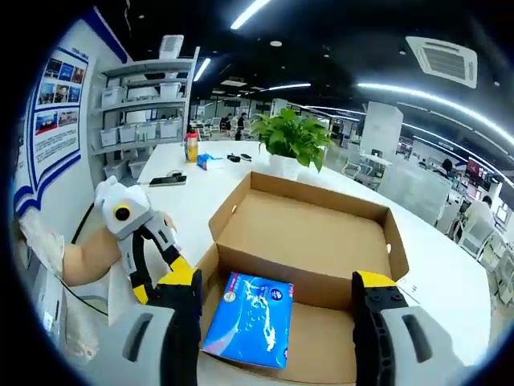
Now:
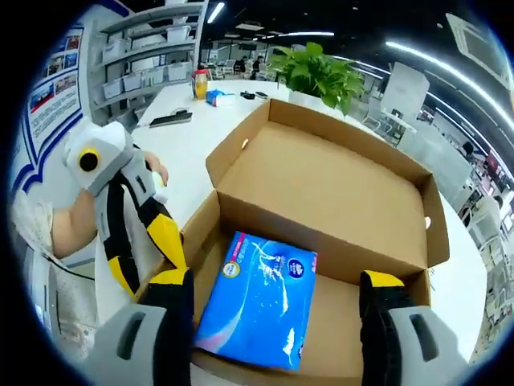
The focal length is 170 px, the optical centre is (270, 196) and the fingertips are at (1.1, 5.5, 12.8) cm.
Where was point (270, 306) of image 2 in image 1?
[258, 320]
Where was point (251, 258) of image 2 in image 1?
[243, 289]
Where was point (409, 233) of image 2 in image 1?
[370, 259]
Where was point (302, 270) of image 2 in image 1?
[281, 295]
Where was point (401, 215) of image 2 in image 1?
[361, 247]
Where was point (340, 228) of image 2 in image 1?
[309, 262]
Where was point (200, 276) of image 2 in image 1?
[206, 305]
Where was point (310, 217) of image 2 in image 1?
[285, 257]
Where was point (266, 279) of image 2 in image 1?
[254, 303]
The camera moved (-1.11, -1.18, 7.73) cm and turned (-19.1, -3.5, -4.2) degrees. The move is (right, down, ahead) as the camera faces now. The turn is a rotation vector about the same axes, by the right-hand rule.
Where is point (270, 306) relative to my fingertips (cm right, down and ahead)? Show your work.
Match in image 1: (258, 320)
Lens distortion: too large to triangulate
Depth by eye ≈ 13.0 cm
Right of the camera ≈ 0.0 cm
Down from the camera ≈ 10.0 cm
Offset = (right, down, depth) - fingertips = (0.0, 10.0, 13.0) - (1.1, 5.5, 12.8) = (-1.1, 4.5, 0.2) cm
Would closing now pinch that exact spot? no
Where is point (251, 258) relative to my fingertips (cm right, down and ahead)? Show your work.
Match in image 1: (243, 289)
Lens distortion: too large to triangulate
Depth by eye ≈ 16.0 cm
Right of the camera ≈ -1.9 cm
Down from the camera ≈ 6.2 cm
Offset = (right, down, depth) - fingertips = (-1.9, 6.2, 16.0) - (1.1, 5.5, 12.8) = (-3.0, 0.7, 3.2) cm
Would closing now pinch that exact spot? no
